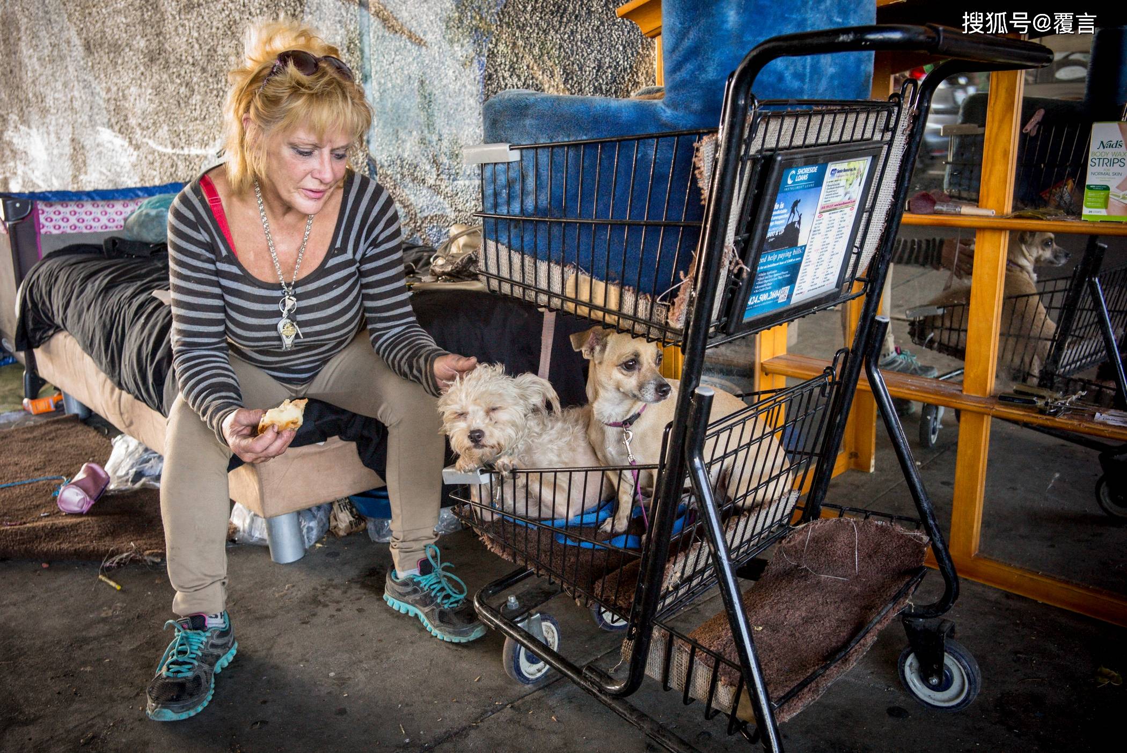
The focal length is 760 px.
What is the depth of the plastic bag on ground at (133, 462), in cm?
315.2
